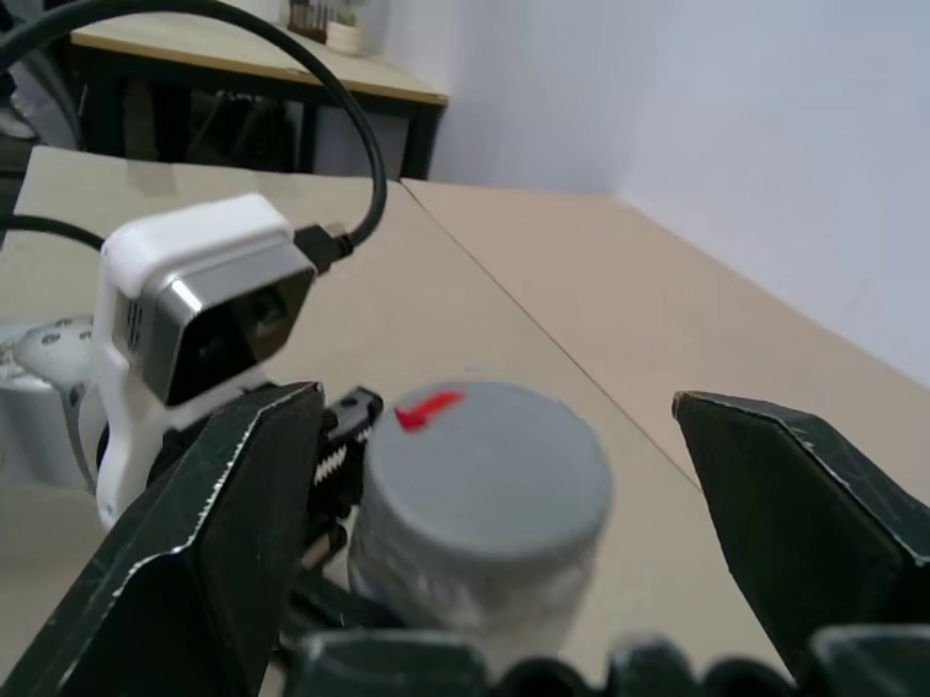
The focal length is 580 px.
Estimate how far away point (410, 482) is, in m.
0.112
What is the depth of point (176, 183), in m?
0.569
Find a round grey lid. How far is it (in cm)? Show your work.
Position in the image: (488, 472)
Opposite edges: (368, 459), (611, 483)
Size in the image = sqrt((611 - 368)^2 + (483 - 459)^2) = 244 px
Physical size: about 5.0 cm
Depth = focal length * physical size / size in the image = 580 * 5.0 / 244 = 11.9 cm
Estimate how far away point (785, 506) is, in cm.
7.3
